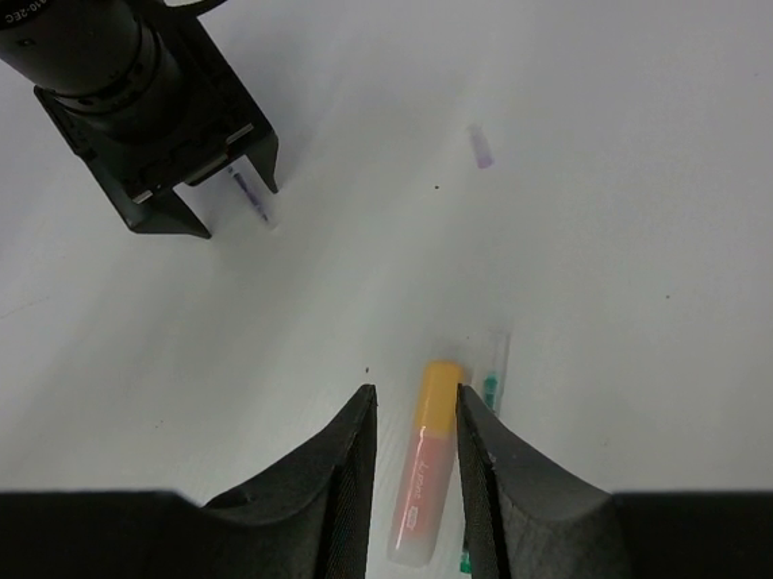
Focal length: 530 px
<question>Planning a pinch grasp on the pale orange pen: how wide is it?</question>
<answer>Looks like 1 inch.</answer>
<question>The pale orange pen length?</question>
<answer>I'd put the pale orange pen at 5 inches.</answer>
<question>What distance is the tiny purple cap at pixel (480, 147) from the camera at?</question>
<answer>Maybe 15 inches.</answer>
<question>how far away is the pale orange pen from the camera in this shot</question>
<answer>Estimated at 12 inches.</answer>
<question>Give me the direct distance from the tiny purple cap at pixel (480, 147) to the orange-yellow cap at pixel (439, 392).</question>
<answer>Roughly 7 inches.</answer>
